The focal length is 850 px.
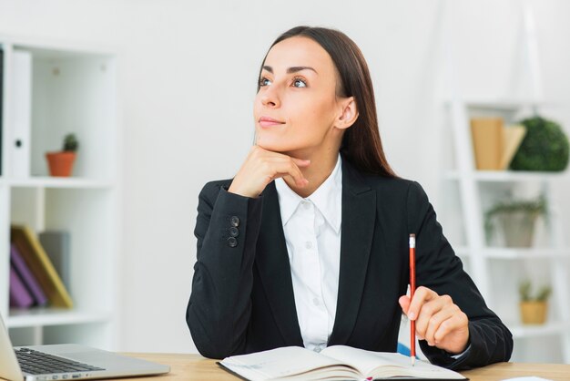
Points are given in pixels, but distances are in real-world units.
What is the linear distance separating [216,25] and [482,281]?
1.53 m

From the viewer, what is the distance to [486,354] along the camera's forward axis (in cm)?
154

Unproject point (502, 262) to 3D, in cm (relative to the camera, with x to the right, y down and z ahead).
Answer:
(102, 34, 396)

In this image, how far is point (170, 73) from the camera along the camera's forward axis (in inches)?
124

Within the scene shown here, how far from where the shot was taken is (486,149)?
12.1 feet

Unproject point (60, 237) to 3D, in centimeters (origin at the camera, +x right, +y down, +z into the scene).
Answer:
(-72, 15, 271)

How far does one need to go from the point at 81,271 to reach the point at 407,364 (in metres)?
1.60

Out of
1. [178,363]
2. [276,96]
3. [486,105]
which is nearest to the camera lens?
[178,363]

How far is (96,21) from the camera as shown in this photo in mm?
2986

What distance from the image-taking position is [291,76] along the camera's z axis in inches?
72.9

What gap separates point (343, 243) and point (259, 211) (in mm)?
251

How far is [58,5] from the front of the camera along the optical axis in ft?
9.58

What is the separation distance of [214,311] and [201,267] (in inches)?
3.5

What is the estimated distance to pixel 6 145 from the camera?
8.16ft

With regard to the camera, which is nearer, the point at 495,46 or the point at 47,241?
the point at 47,241

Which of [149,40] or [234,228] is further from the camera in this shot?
[149,40]

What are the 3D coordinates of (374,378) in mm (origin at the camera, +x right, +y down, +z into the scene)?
(136, 285, 1281)

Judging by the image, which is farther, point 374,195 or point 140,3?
point 140,3

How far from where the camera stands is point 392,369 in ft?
4.26

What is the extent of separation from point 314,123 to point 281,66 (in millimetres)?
145

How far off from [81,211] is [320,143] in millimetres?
1117

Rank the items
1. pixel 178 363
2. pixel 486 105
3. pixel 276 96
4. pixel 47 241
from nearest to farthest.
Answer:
pixel 178 363, pixel 276 96, pixel 47 241, pixel 486 105

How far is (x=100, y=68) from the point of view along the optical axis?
2705 millimetres
